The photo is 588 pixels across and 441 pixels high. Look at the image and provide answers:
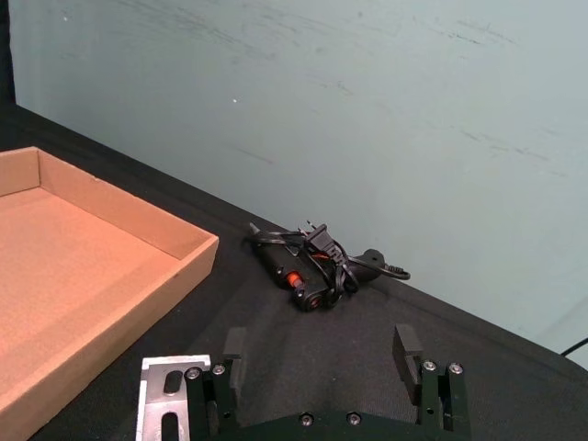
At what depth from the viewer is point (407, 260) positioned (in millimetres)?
722

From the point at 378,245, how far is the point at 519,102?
1.126 ft

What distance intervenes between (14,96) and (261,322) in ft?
2.68

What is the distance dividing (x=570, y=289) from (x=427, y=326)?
18.62 inches

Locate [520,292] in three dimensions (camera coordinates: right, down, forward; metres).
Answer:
(0.429, 0.135, 0.678)

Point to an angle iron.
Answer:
[170, 403]

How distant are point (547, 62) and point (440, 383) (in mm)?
593

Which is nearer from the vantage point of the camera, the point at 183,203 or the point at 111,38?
the point at 183,203

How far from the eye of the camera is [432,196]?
2.164 feet

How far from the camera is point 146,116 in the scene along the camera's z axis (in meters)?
0.78

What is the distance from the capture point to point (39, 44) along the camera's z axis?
789 mm

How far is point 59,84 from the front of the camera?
81.3cm

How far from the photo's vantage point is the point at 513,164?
0.60m

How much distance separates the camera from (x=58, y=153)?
41.5 cm

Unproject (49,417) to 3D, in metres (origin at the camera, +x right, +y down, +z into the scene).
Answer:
(-0.123, 0.099, 0.181)

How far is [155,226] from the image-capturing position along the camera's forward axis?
32.0 centimetres

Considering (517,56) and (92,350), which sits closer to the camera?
(92,350)

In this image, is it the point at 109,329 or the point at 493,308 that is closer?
the point at 109,329
